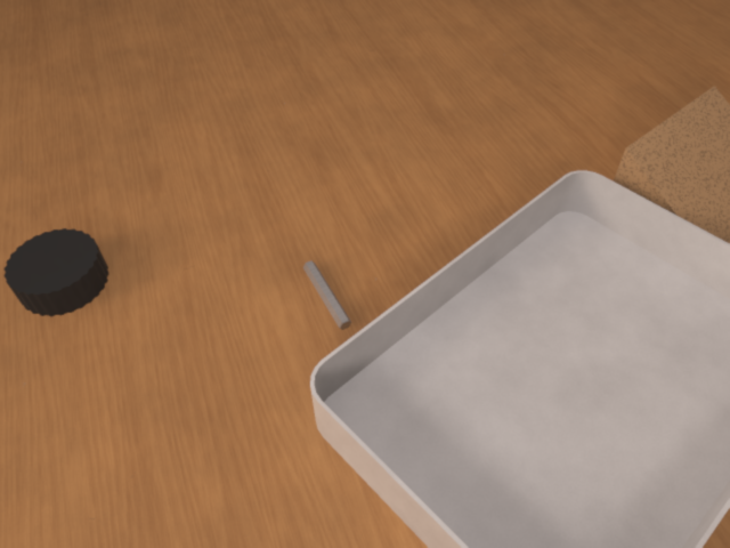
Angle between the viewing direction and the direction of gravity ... 41°
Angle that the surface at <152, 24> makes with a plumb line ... 90°
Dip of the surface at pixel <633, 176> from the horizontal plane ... 90°
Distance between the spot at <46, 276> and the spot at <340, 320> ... 19.2 centimeters
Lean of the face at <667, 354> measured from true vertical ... 90°
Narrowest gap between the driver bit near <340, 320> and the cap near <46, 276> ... 13.4 centimeters
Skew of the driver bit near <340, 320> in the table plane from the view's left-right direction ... 63°
